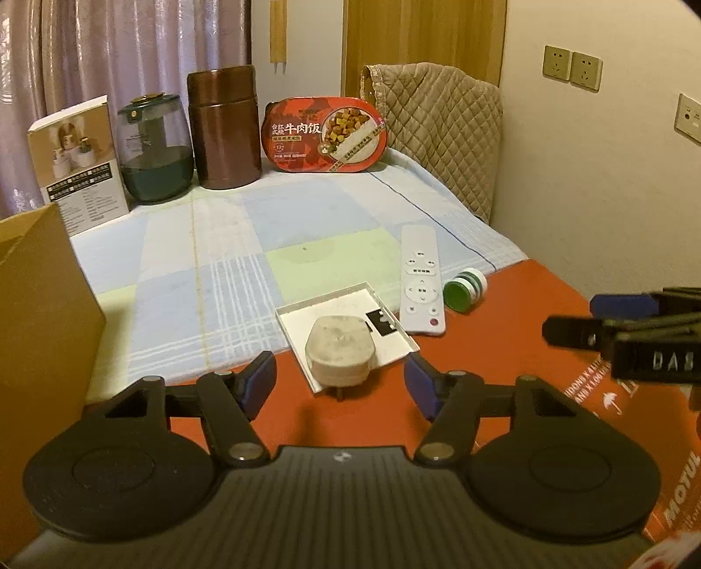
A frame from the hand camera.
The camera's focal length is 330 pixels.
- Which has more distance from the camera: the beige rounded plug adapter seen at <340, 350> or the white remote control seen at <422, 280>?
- The white remote control, I'd say.
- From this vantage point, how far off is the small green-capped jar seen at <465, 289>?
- Approximately 26.9 cm.
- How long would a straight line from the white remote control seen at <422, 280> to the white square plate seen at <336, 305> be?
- Close to 8.2 cm.
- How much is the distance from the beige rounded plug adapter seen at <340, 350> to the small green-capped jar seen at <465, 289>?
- Approximately 13.3 cm.
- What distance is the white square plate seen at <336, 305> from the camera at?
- Estimated at 28.6 cm.
